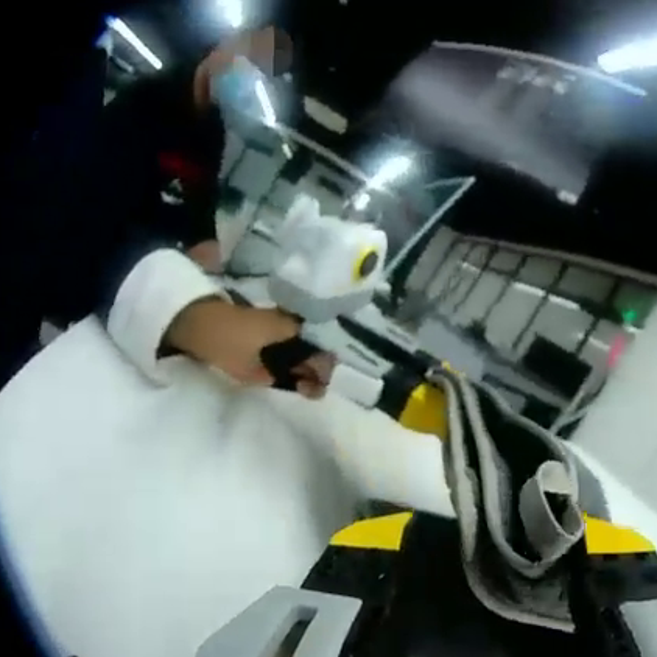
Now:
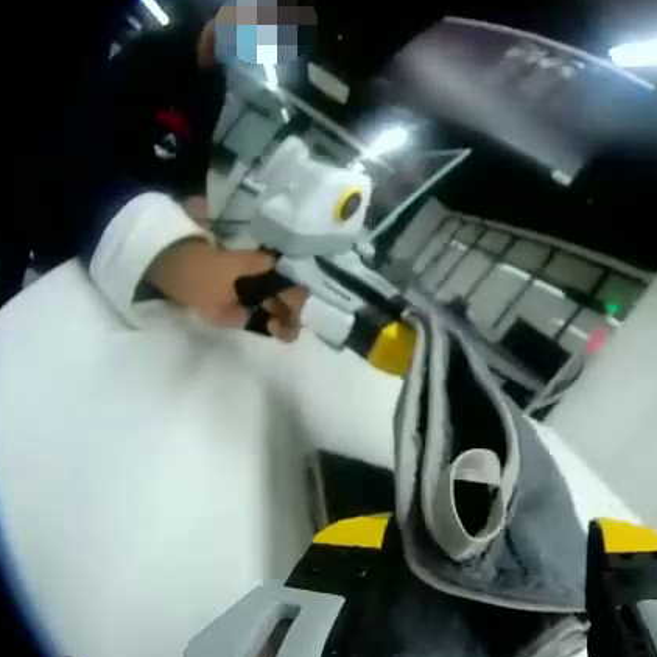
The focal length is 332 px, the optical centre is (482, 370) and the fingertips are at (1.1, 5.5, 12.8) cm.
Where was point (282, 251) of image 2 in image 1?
[304, 316]
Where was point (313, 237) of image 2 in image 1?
[334, 298]
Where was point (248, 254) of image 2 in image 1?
[269, 315]
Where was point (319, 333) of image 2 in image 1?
[350, 396]
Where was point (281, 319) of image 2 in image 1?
[309, 382]
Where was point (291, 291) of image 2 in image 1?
[318, 358]
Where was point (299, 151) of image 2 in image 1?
[311, 210]
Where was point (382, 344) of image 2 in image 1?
[412, 406]
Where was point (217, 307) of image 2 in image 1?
[242, 366]
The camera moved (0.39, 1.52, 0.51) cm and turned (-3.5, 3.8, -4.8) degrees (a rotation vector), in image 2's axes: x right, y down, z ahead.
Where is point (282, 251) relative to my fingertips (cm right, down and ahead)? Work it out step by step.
In image 1: (304, 316)
Lens distortion: too large to triangulate
Estimated depth ~ 17.9 cm
Right of the camera ~ -13.1 cm
Down from the camera ~ -7.8 cm
Offset = (right, down, depth) - fingertips = (-13.1, -7.8, 17.9) - (1.1, 5.5, 12.8) = (-14.2, -13.3, 5.1) cm
Would closing now pinch that exact spot? no
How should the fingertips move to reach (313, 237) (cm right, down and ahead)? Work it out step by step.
In image 1: (334, 298)
Lens distortion: too large to triangulate
Estimated depth ~ 18.6 cm
Right of the camera ~ -11.1 cm
Down from the camera ~ -8.8 cm
Offset = (right, down, depth) - fingertips = (-11.1, -8.8, 18.6) - (1.1, 5.5, 12.8) = (-12.2, -14.3, 5.8) cm
Would closing now pinch that exact spot? no
